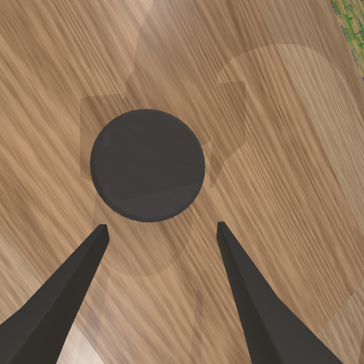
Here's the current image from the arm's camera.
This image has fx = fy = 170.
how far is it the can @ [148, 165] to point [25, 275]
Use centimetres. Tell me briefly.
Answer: Looks like 12.7 cm.
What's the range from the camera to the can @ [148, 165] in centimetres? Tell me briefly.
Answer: Roughly 12.6 cm.
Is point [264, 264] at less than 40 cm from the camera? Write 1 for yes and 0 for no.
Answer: 1
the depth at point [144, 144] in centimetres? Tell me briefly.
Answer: Around 12.6 cm.
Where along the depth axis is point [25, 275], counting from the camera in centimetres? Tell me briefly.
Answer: Point [25, 275] sits about 13.4 cm away.
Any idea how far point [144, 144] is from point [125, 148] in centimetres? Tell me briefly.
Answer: Roughly 1.3 cm in a straight line.
